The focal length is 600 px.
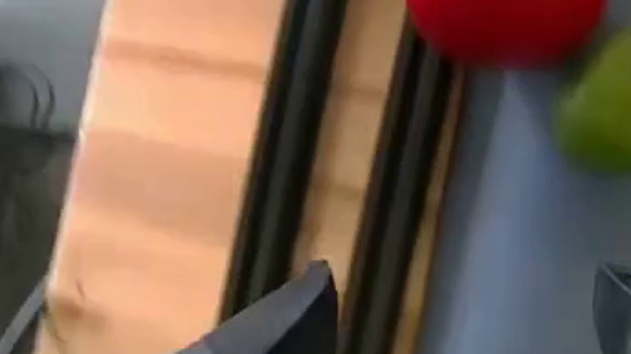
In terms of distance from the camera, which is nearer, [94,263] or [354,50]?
[354,50]

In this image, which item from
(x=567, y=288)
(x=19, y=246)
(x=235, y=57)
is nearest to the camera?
(x=567, y=288)

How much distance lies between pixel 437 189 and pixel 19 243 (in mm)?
1435

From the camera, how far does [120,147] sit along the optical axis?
319 millimetres

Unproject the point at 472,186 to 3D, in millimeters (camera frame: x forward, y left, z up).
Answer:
(233, -63, -4)

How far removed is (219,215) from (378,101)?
0.306ft

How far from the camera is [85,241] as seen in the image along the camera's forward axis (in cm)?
32.4

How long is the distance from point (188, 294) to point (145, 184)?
0.194 ft

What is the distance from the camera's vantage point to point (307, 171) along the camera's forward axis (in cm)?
27.0

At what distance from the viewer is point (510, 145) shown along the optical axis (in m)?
0.22

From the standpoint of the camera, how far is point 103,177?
322 mm

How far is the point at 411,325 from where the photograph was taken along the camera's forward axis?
0.24 meters

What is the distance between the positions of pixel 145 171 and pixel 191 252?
1.91 inches

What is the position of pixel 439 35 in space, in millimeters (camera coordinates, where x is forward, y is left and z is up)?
(185, -39, 45)

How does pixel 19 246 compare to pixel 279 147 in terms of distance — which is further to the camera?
pixel 19 246

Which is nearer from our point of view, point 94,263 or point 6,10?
point 94,263

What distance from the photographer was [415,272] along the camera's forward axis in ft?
0.81

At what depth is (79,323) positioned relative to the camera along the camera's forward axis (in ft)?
1.06

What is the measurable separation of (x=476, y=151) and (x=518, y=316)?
2.65 inches

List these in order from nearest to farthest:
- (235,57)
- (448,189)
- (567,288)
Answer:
(567,288) → (448,189) → (235,57)

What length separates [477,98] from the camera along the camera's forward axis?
0.772 ft

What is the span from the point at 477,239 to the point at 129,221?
0.18m

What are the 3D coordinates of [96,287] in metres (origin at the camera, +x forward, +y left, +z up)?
(0.319, 0.108, -0.056)
